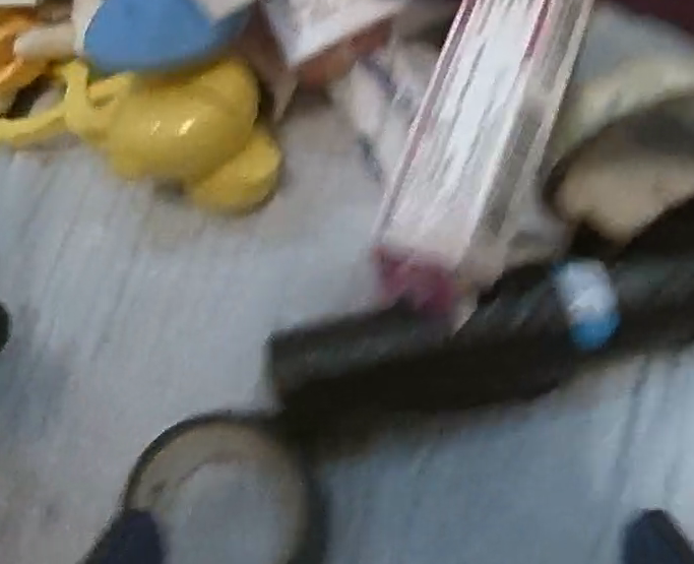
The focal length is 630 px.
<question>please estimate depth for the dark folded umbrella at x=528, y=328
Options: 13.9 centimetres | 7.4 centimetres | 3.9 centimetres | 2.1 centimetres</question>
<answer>13.9 centimetres</answer>
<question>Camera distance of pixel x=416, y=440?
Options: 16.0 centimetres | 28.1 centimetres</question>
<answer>16.0 centimetres</answer>
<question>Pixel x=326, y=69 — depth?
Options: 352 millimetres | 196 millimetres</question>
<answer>196 millimetres</answer>
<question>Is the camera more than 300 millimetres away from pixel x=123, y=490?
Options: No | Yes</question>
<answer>No</answer>
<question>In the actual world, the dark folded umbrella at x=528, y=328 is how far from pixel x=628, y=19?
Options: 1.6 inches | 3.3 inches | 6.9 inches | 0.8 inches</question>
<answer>3.3 inches</answer>
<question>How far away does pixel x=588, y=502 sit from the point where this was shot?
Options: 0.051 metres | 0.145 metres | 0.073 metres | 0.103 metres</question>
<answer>0.145 metres</answer>
